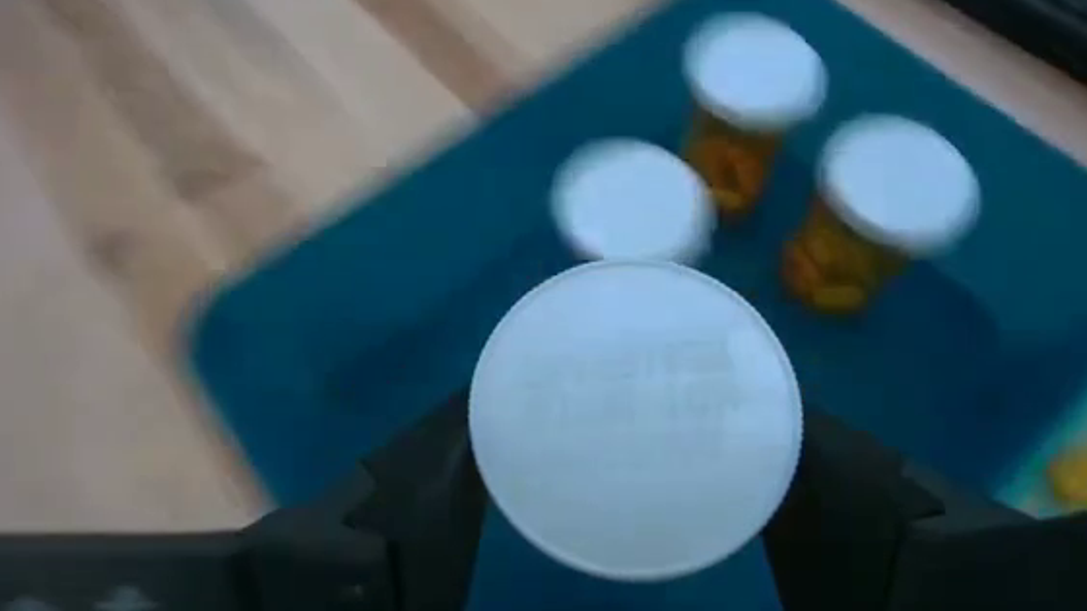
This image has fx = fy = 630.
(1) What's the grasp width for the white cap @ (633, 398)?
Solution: I'd say 44 mm.
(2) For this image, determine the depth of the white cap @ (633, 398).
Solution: About 85 mm.
